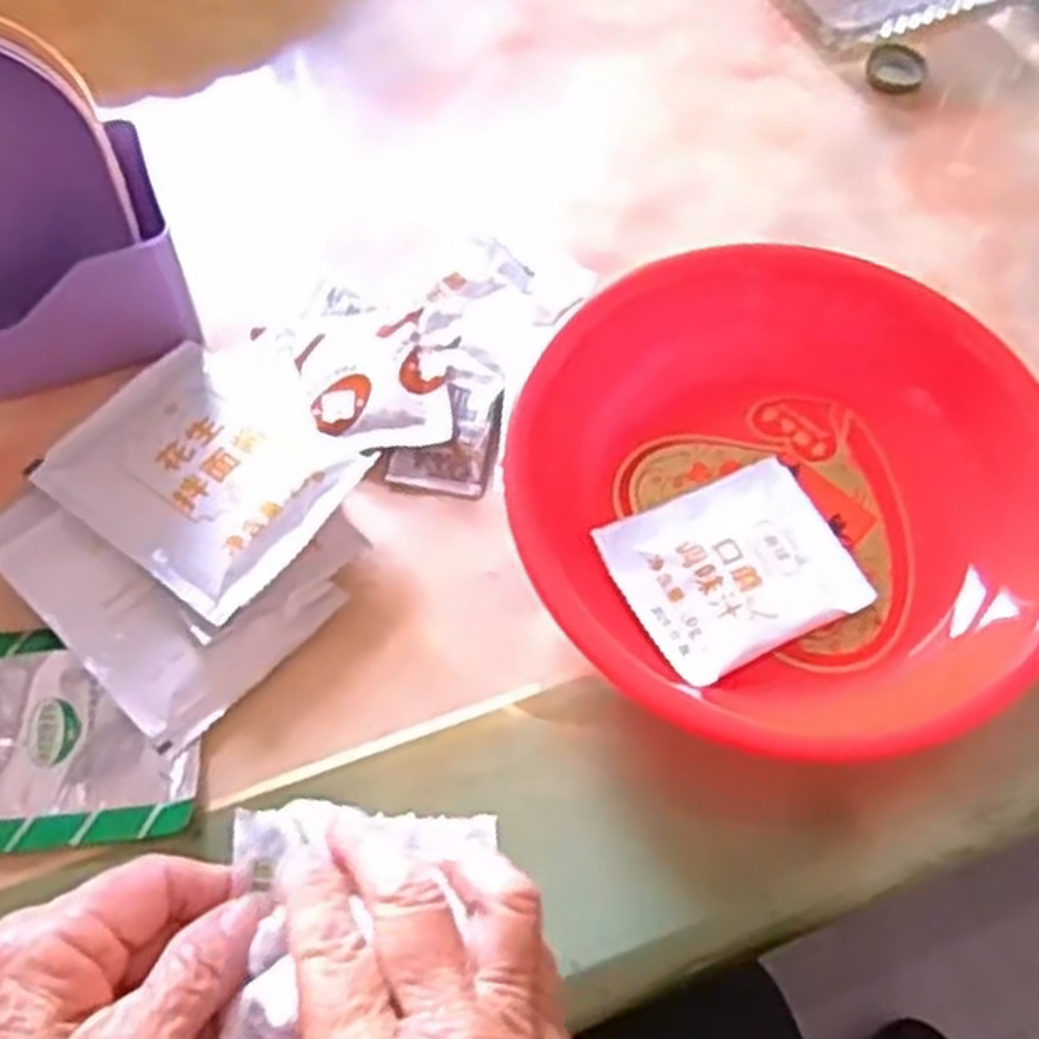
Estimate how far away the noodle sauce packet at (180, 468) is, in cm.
41.2
